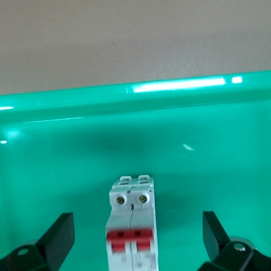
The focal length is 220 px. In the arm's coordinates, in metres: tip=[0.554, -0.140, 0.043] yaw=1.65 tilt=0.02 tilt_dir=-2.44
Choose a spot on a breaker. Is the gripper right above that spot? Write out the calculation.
Breaker: pixel (131, 225)
Going straight down, the gripper lands at: (138, 216)
Offset right in the image ≈ -0.004 m
Offset up in the image ≈ -0.003 m
Image right, in the arm's axes = (cos(yaw), sin(yaw)) = (cos(1.65), sin(1.65)) = (-0.079, 0.997)
Image up, in the arm's axes = (-sin(yaw), cos(yaw)) = (-0.997, -0.079)
Move = offset right · image right + offset up · image up = -0.004 · (-0.079, 0.997) + (-0.003) · (-0.997, -0.079) = (0.003, -0.004) m
Goal = tip + move = (0.554, -0.140) + (0.003, -0.004) = (0.557, -0.144) m
Distance to move = √(0.003² + (-0.004)²) = 0.005 m
Lined up (within 0.02 m)? 0.005 < 0.02, so yes
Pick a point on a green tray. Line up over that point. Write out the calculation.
Green tray: pixel (224, 141)
Going straight down, the gripper lands at: (138, 216)
Offset right in the image ≈ 0.080 m
Offset up in the image ≈ 0.050 m
Image right, in the arm's axes = (cos(yaw), sin(yaw)) = (cos(1.65), sin(1.65)) = (-0.079, 0.997)
Image up, in the arm's axes = (-sin(yaw), cos(yaw)) = (-0.997, -0.079)
Move = offset right · image right + offset up · image up = 0.080 · (-0.079, 0.997) + 0.050 · (-0.997, -0.079) = (-0.056, 0.076) m
Goal = tip + move = (0.554, -0.140) + (-0.056, 0.076) = (0.498, -0.064) m
Distance to move = √((-0.056)² + 0.076²) = 0.094 m
Lined up to begin with (within 0.02 m)? 0.094 ≥ 0.02, so no
